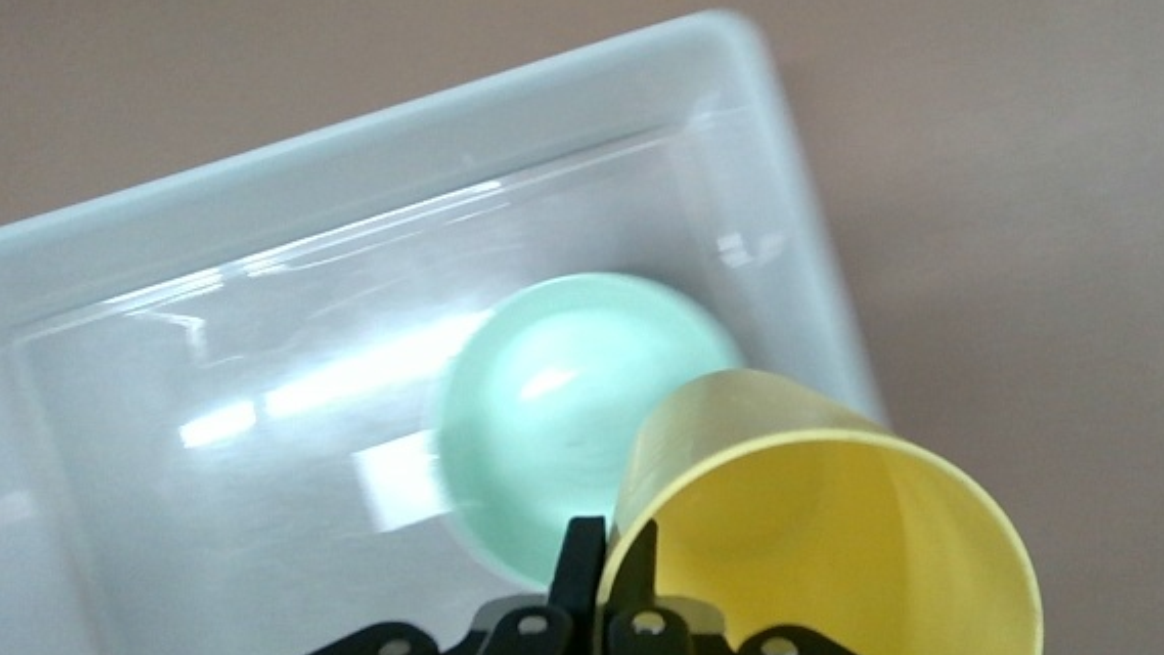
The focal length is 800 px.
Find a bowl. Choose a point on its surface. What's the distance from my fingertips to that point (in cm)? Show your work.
Where the fingertips would meet: pixel (609, 595), depth: about 16.4 cm
Bowl: pixel (561, 412), depth: about 33.7 cm
Ahead = object depth - fingertip depth = 33.7 - 16.4 = 17.3 cm
Right of the fingertips: about -3.1 cm
Down from the fingertips: about -1.3 cm
Total distance = sqrt(ahead^2 + right^2 + down^2) = sqrt(17.3^2 + (-3.1)^2 + (-1.3)^2) = 17.6 cm
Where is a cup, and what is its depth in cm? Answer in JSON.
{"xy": [835, 553], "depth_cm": 19.6}
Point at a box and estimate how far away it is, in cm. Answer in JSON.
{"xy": [121, 469], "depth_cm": 32.2}
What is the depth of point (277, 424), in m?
0.328
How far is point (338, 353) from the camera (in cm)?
33.0
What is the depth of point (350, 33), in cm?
33.4
